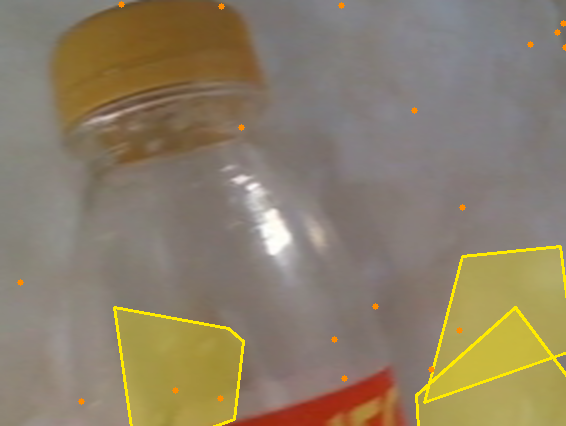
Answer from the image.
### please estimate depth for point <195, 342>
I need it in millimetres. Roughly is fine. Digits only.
114

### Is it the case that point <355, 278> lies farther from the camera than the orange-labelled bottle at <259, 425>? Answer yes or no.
Yes.

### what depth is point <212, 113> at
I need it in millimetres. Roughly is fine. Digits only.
129

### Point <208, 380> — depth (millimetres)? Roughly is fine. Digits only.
112

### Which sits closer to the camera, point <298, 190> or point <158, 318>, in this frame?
point <158, 318>

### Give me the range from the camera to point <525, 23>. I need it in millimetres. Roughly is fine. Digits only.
202

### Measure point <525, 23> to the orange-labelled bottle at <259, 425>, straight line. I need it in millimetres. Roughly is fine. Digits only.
142

